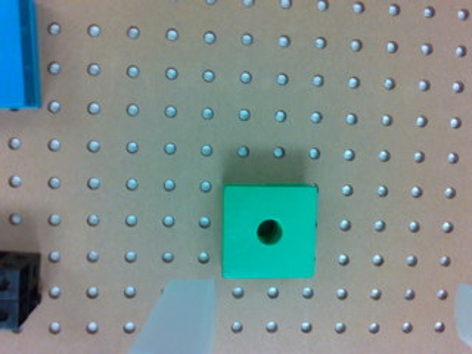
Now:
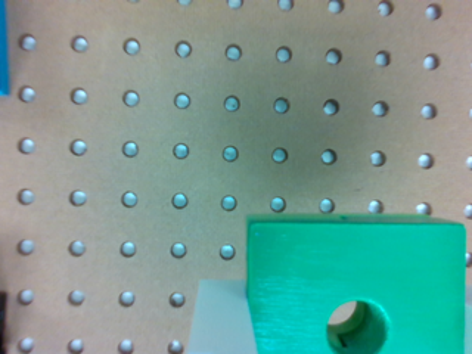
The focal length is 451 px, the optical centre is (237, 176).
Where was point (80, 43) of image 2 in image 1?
[94, 68]
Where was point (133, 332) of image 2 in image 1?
[135, 281]
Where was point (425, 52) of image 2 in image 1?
[349, 75]
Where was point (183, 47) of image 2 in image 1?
[171, 72]
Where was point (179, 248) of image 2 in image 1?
[169, 220]
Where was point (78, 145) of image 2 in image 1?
[93, 144]
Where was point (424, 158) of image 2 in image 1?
[348, 153]
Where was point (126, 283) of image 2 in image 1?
[130, 246]
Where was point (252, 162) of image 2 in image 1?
[223, 157]
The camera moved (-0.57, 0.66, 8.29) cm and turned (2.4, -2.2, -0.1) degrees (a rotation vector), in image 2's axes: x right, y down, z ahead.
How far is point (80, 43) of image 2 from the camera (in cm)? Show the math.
In image 1: (94, 68)
Lens distortion: small
Corrected for the turn = (94, 68) rotated by (-2.4, 2.2, 0.1) degrees = (114, 89)
Parallax in y = 89 - 43 = 46 px
Pixels from centre = 89 - 176 = -87 px
Depth = (focal length * move down - pixels from centre * move ahead) / parallax = (451 * 0.66 - (-87) * 8.29) / 46 = (297.66 - (-721.23)) / 46 = 1018.89 / 46 = 22.1 cm
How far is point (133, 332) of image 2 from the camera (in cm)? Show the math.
In image 1: (135, 281)
Lens distortion: small
Corrected for the turn = (135, 281) rotated by (-2.4, 2.2, 0.1) degrees = (152, 300)
Parallax in y = 300 - 332 = -32 px
Pixels from centre = 300 - 176 = 124 px
Depth = (focal length * move down - pixels from centre * move ahead) / parallax = (451 * 0.66 - 124 * 8.29) / (-32) = (297.66 - 1027.96) / (-32) = -730.3 / (-32) = 22.8 cm
